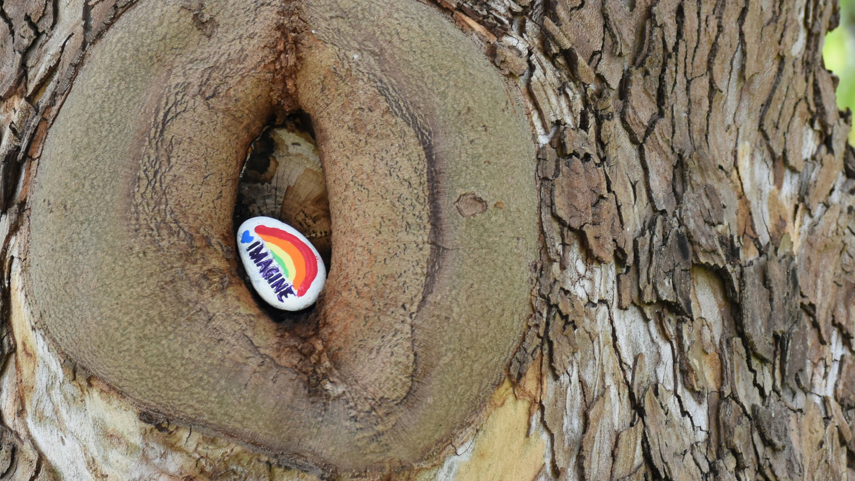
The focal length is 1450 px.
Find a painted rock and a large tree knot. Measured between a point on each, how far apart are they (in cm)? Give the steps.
Painted rock: pixel (280, 262), depth ≈ 77.8 cm
Large tree knot: pixel (382, 213), depth ≈ 76.8 cm
Difference in the image plane ≈ 6.0 cm
Depth difference = 77.8 - 76.8 = 1.0 cm
Straight-line distance = √(difference in the image plane² + depth difference²) = √(6.0² + 1.0²) = 6.1 cm
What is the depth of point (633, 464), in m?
0.80
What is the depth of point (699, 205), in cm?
85.6
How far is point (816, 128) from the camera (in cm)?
94.5
